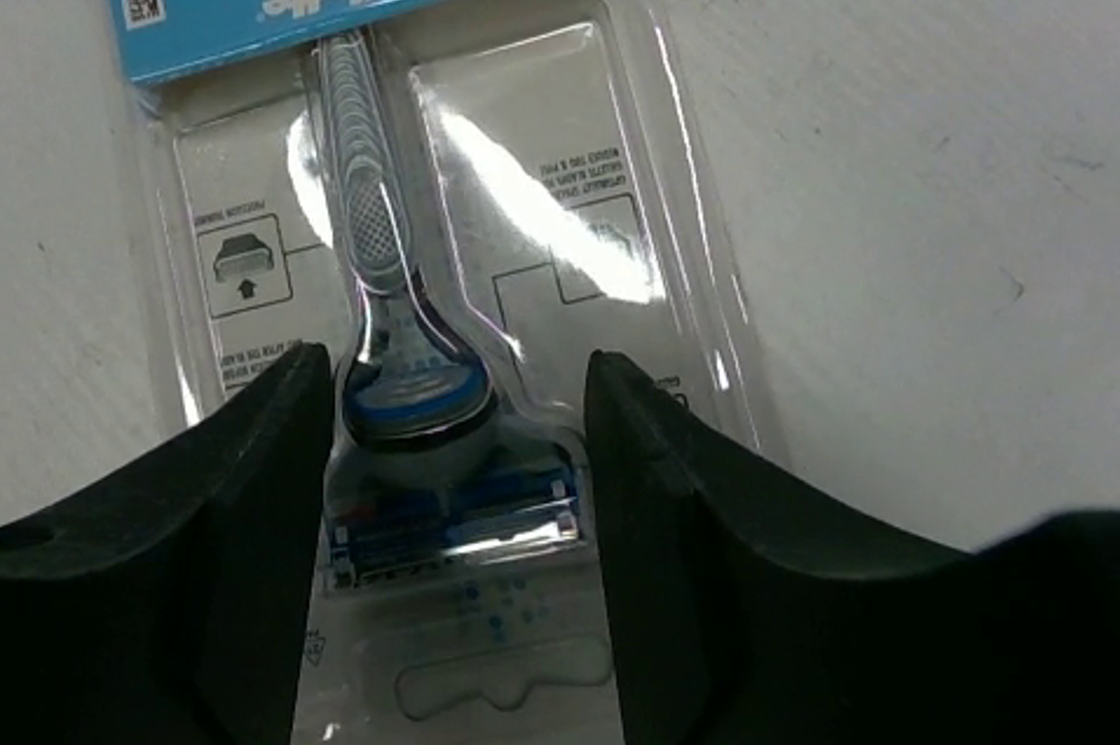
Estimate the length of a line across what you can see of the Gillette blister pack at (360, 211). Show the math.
True size ≈ 9.9 cm
Edges: (143, 269), (686, 126)
Apparent size = √((686 - 143)² + (269 - 126)²) = 562 px
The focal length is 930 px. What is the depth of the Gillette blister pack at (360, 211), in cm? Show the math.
Distance from the camera = focal length · true size / apparent size = 930 · 9.9 / 562 = 16.4 cm
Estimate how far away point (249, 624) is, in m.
0.095
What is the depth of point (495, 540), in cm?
14.0
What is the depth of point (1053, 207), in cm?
14.8
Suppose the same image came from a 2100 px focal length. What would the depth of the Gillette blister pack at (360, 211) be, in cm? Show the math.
Distance from the camera = focal length · true size / apparent size = 2100 · 9.9 / 562 = 37.0 cm
